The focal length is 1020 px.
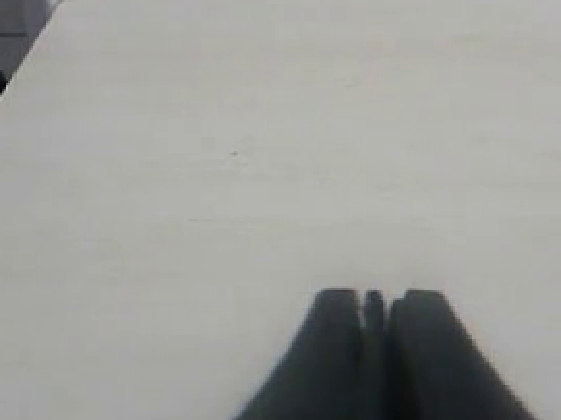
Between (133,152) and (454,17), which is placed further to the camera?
(454,17)

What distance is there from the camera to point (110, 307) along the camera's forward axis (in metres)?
0.416

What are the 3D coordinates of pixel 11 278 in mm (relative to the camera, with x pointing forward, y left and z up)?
(438, 109, -27)

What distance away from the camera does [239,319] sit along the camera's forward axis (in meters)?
0.400

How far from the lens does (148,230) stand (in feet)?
1.484

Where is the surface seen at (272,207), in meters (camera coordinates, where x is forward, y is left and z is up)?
(0.456, 0.004, 0.001)

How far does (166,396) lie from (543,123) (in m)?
0.230

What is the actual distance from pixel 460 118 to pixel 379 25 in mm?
109

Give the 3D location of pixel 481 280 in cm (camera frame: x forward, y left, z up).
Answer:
(40.2, -8.0, -2.8)

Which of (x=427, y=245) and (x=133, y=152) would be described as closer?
(x=427, y=245)

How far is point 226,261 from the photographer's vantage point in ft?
1.411

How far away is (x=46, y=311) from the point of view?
419 mm

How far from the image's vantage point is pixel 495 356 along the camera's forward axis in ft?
1.189

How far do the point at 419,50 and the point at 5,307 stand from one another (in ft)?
0.854

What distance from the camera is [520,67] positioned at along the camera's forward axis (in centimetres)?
53.3

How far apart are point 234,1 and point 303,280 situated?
0.264 metres

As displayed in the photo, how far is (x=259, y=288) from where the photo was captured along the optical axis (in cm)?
41.3

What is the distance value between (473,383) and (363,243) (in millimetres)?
335

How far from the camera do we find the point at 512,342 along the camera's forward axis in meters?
0.370

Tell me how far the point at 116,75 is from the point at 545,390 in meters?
0.310

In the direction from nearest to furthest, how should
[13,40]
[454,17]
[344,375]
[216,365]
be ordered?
1. [344,375]
2. [216,365]
3. [454,17]
4. [13,40]

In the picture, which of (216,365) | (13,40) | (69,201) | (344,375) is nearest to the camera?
(344,375)

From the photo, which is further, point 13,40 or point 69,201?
point 13,40
